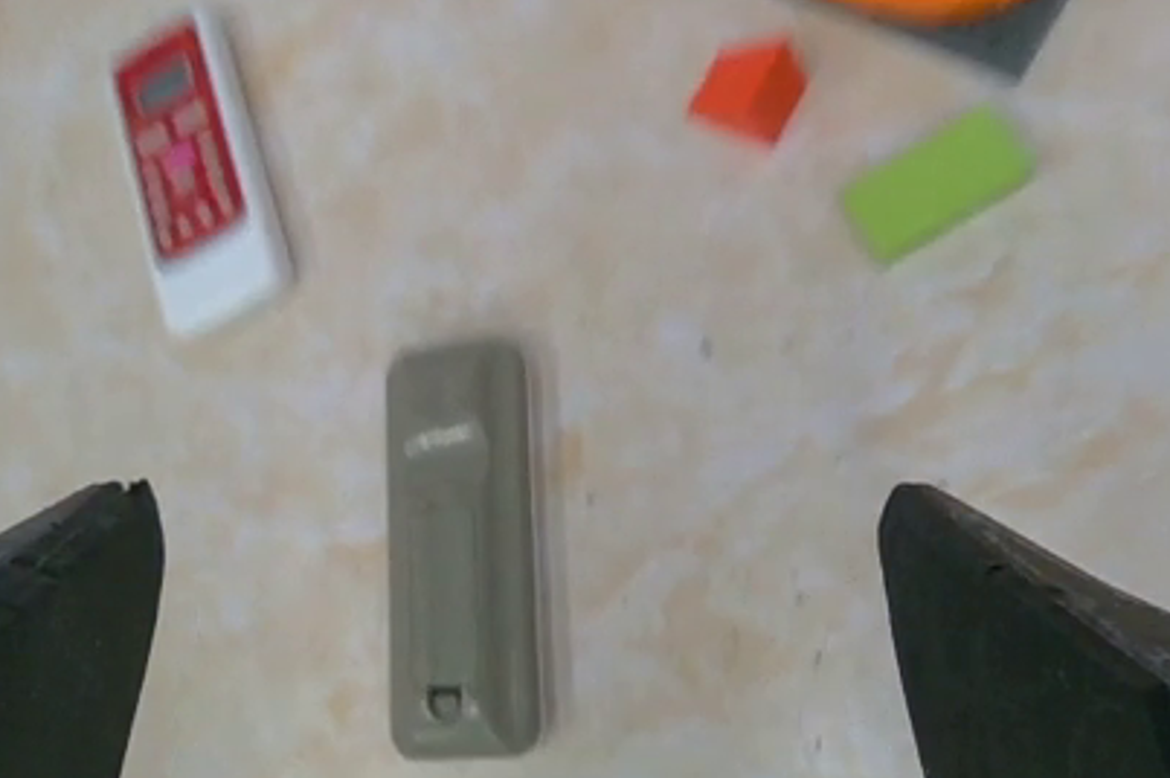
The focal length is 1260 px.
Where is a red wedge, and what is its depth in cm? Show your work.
Location: (747, 85)
Opposite edges: (729, 134), (778, 35)
Apparent size = √((778 − 729)² + (134 − 35)²) = 110 px
Physical size ≈ 3.4 cm
Depth = focal length × physical size / apparent size = 1260 × 3.4 / 110 = 38.9 cm
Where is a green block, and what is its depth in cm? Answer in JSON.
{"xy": [939, 181], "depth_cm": 37.0}
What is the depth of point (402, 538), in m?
0.412
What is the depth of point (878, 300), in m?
0.381
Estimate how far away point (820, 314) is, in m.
0.387
